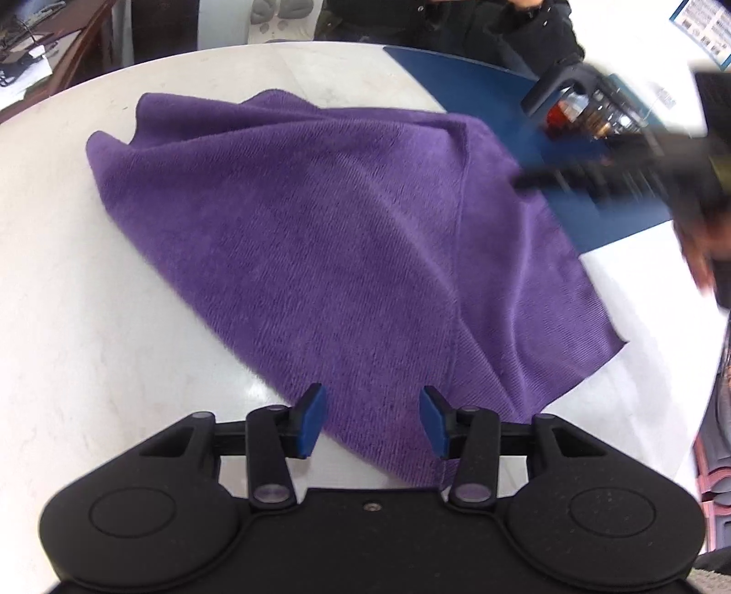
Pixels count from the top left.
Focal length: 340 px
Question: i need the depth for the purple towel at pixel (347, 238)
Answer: 21.0 centimeters

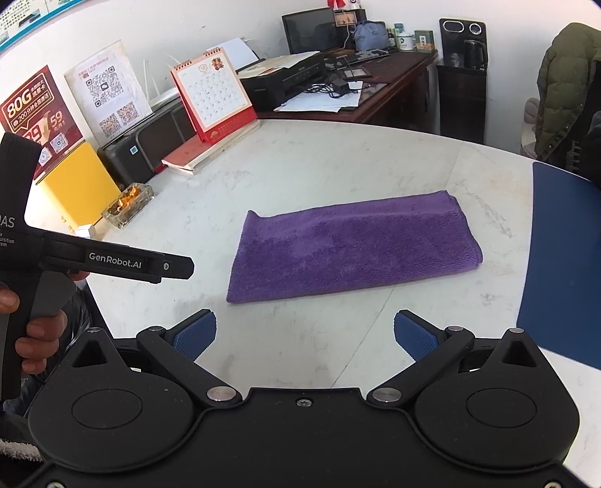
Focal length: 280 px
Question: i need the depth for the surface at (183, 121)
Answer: 76.8 centimeters

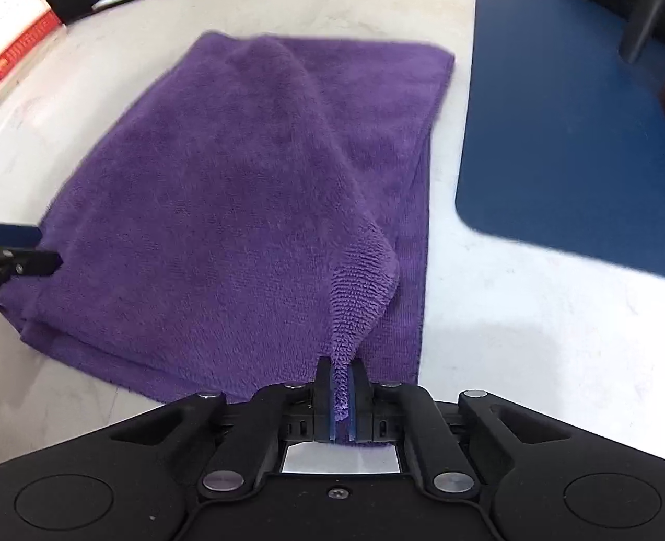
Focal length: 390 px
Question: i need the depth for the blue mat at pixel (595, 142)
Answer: 21.6 centimeters

